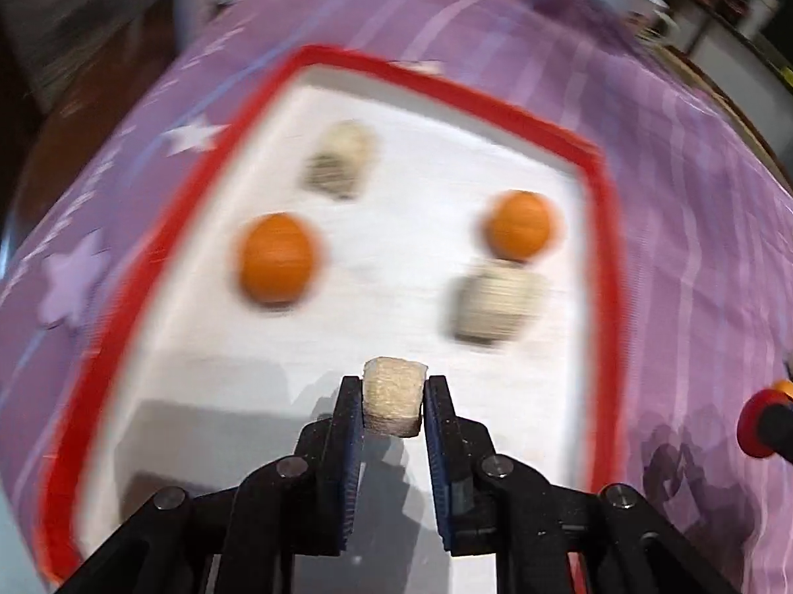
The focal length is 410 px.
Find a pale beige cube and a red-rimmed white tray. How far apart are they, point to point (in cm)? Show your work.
Pale beige cube: at (393, 403), depth ≈ 11.0 cm
Red-rimmed white tray: at (601, 209), depth ≈ 21.5 cm
Difference in the image plane ≈ 14.6 cm
Depth difference = 21.5 − 11.0 = 10.5 cm
Total distance = √(difference in the image plane² + depth difference²) = √(14.6² + 10.5²) = 18.0 cm
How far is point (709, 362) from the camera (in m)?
0.214
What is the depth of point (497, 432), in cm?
16.8
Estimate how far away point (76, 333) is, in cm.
16.0
